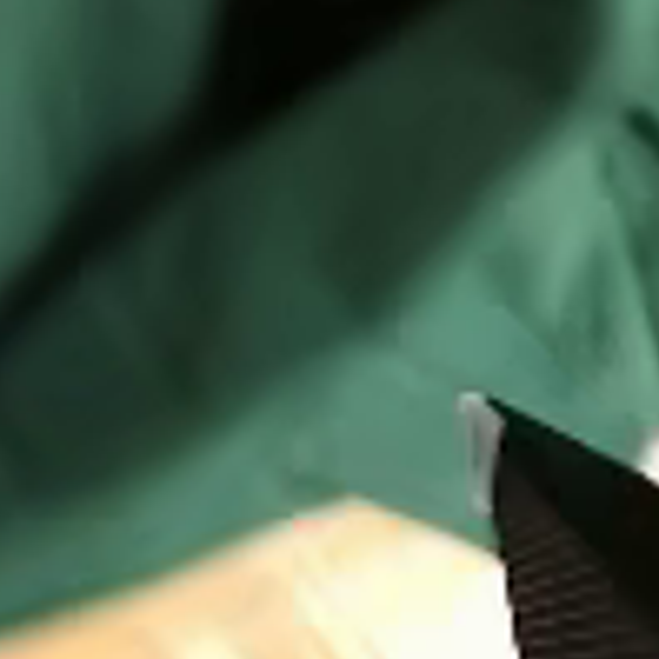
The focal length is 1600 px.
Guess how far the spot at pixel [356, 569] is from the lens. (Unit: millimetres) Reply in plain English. In camera coordinates, the spot at pixel [356, 569] has a depth of 353 millimetres.
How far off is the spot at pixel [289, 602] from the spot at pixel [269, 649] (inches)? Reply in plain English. Going straight from the spot at pixel [269, 649] to the spot at pixel [289, 602] covers 0.5 inches.
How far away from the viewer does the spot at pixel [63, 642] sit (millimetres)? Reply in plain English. From the viewpoint of this photo, the spot at pixel [63, 642] is 320 millimetres away.
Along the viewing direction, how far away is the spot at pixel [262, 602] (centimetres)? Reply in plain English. Along the camera's viewing axis, the spot at pixel [262, 602] is 34.4 centimetres out.
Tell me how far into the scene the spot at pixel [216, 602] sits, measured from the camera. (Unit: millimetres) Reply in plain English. From the viewpoint of this photo, the spot at pixel [216, 602] is 336 millimetres away.
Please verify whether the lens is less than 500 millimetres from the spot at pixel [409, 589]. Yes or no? yes
